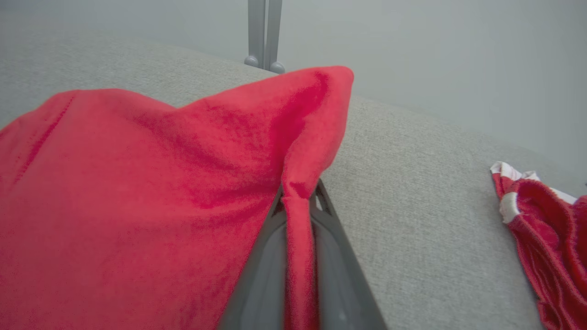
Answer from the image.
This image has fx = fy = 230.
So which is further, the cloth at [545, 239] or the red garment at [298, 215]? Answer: The cloth is the farther one.
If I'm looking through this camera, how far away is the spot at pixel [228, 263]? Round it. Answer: I'd say 12 cm.
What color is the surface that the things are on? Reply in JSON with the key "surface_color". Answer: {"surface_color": "gray"}
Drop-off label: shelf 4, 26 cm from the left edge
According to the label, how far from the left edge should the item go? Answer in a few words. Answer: 26 cm
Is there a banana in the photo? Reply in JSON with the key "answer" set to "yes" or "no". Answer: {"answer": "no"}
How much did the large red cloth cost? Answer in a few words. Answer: Can't tell from the photo.
